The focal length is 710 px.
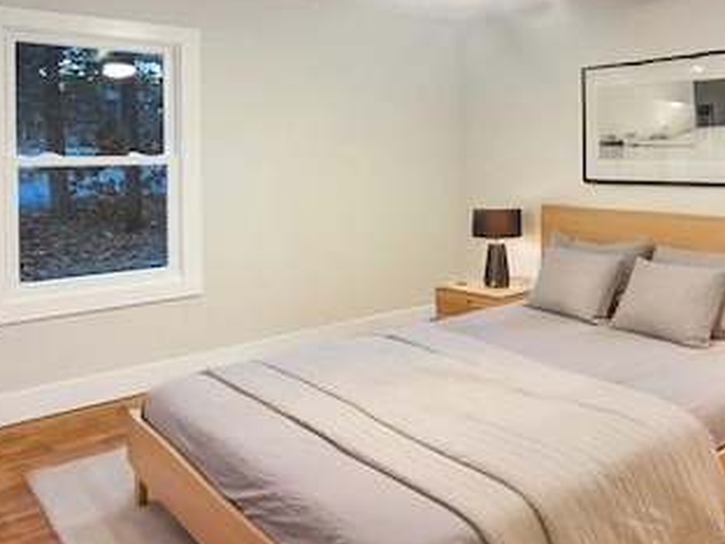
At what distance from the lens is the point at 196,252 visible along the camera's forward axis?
465 cm

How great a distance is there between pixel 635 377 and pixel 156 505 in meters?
2.08

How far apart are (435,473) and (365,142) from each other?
357cm

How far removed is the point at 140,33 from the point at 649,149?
310 cm

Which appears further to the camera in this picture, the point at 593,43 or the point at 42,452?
the point at 593,43

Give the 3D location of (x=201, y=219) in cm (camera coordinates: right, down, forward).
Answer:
(-99, -33, 464)

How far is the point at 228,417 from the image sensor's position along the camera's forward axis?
2632 millimetres

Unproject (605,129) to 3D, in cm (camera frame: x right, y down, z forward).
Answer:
(160, -93, 450)

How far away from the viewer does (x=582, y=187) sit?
4715mm

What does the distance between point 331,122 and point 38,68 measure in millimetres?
1819

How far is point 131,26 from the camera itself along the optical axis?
4.25m

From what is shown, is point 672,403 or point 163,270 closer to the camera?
point 672,403

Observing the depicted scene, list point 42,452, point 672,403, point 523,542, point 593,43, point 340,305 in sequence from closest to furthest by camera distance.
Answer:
point 523,542
point 672,403
point 42,452
point 593,43
point 340,305

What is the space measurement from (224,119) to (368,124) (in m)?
1.12

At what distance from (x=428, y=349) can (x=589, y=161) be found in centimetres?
208

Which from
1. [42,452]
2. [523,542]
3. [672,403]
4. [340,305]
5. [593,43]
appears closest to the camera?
[523,542]

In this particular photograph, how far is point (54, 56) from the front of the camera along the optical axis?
4235 mm

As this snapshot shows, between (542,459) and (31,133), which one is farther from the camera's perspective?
(31,133)

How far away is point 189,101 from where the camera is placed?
14.8ft

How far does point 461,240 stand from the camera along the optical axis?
5.89m

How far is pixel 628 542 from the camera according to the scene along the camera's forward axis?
2.05m

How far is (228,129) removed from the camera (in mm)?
4690

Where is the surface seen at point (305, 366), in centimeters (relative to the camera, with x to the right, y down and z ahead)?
(-23, 41, 313)
